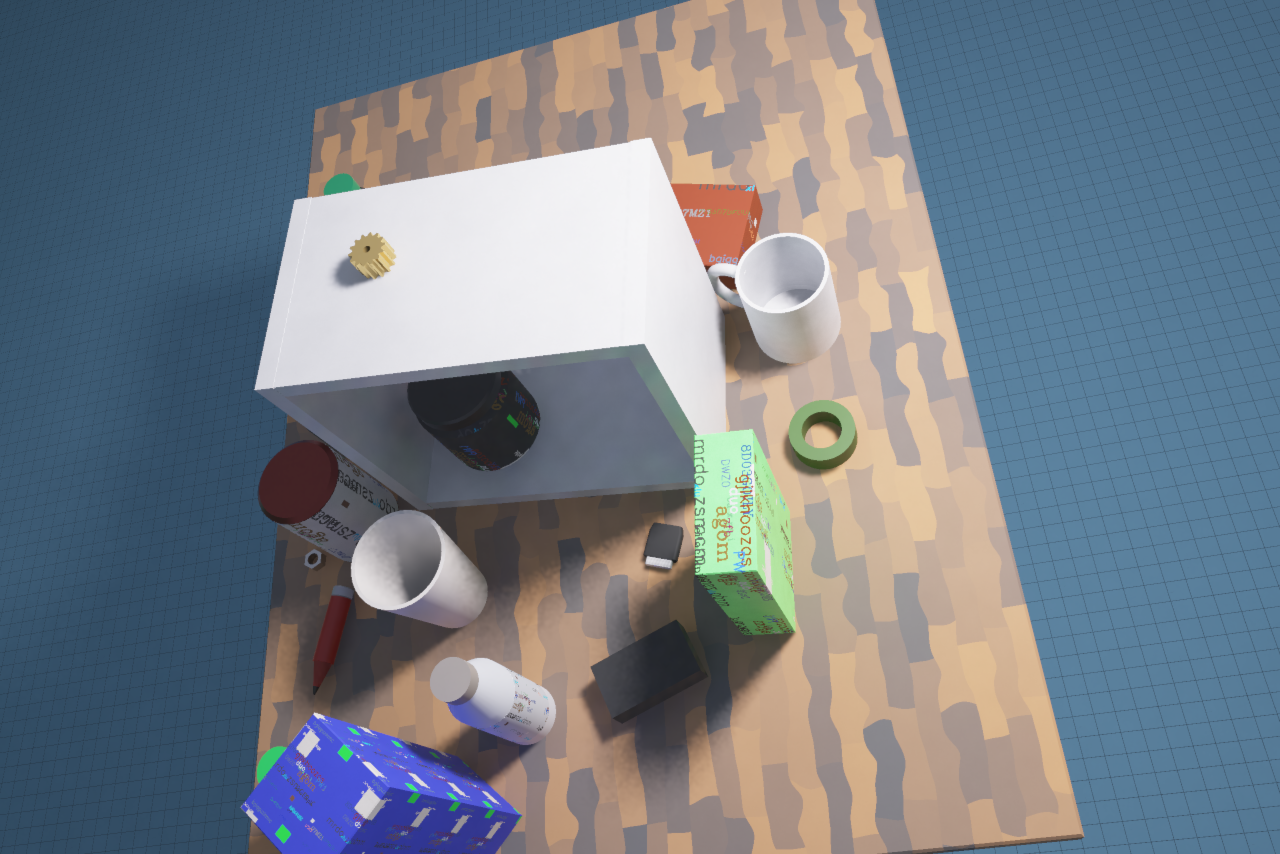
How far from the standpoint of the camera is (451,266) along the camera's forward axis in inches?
27.64

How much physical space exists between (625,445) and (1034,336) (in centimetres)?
110.3

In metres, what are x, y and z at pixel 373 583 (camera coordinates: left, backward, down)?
(0.209, -0.802, 0.123)

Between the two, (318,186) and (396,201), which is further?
(318,186)

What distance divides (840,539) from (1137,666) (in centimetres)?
91.3

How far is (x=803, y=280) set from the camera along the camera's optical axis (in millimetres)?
881

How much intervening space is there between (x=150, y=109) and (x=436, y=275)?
2.390m

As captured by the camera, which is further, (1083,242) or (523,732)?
(1083,242)

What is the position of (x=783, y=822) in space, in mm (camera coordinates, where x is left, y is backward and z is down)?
(-101, -722, 279)

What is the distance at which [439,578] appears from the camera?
30.09 inches

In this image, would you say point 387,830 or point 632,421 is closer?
point 387,830

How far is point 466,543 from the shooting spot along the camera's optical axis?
888 millimetres

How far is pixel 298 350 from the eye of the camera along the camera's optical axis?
71.0 centimetres

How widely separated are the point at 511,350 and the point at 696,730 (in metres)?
0.322

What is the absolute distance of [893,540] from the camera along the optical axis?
2.569 ft

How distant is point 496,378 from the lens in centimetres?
81.9

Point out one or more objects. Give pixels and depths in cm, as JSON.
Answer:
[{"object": "nut", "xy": [312, 556], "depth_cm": 92.2}, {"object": "mug", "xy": [780, 286], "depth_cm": 88.9}]

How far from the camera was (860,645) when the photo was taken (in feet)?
2.485
